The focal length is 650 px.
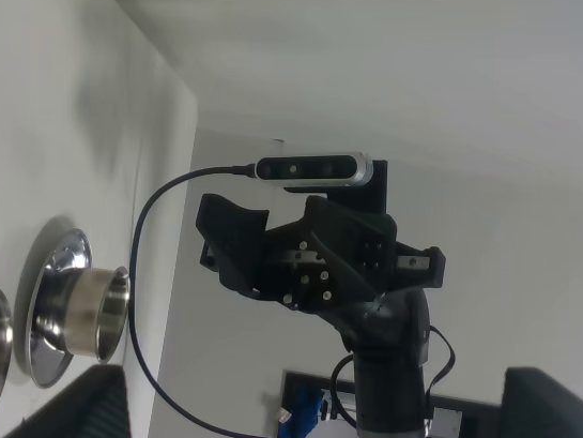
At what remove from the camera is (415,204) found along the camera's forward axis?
852 millimetres

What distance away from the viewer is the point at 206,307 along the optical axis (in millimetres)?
842

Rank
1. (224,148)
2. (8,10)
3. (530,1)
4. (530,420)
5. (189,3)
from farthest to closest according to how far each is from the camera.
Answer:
(224,148) > (189,3) > (530,1) > (8,10) > (530,420)

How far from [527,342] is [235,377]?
15.33 inches

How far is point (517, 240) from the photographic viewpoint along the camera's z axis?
853 mm

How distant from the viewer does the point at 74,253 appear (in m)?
0.412

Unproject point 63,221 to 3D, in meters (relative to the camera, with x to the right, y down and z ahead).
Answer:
(-0.144, 0.001, 0.415)

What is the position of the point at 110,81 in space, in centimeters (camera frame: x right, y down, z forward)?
(-12.8, -9.7, 46.7)

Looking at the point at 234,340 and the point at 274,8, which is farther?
the point at 234,340

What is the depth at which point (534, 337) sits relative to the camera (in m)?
0.858

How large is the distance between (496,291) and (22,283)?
0.652 metres

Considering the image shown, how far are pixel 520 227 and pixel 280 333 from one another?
343mm

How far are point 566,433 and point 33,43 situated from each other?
32.8cm

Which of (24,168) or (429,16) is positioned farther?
(429,16)

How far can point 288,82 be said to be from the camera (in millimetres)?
614

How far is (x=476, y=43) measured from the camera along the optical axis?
46.9cm

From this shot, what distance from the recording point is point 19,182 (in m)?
0.345

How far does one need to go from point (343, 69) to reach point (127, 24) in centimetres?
18.1

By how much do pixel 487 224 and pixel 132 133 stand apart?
505mm

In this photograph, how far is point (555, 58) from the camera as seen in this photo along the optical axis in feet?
1.549

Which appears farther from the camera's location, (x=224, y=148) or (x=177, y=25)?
(x=224, y=148)

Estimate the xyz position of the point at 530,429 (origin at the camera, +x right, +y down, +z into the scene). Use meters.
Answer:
(0.034, 0.030, 0.092)

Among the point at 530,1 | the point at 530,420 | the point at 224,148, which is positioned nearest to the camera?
the point at 530,420
